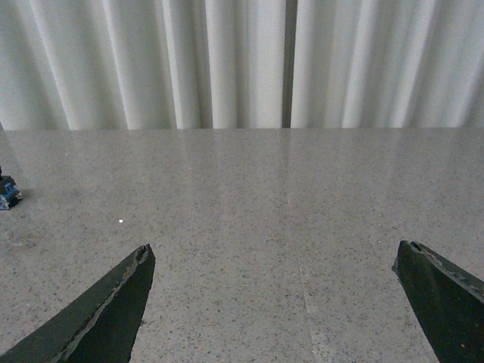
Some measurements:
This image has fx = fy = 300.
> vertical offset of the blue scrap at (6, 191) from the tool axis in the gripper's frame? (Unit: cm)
You'd move 14.1 cm down.
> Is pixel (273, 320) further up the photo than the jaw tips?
No.
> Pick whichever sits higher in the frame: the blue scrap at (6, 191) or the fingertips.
The blue scrap at (6, 191) is higher in the frame.
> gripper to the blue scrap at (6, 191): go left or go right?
It's left for the blue scrap at (6, 191).
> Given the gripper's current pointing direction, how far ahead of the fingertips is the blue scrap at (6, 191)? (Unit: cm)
It's 26.9 cm.
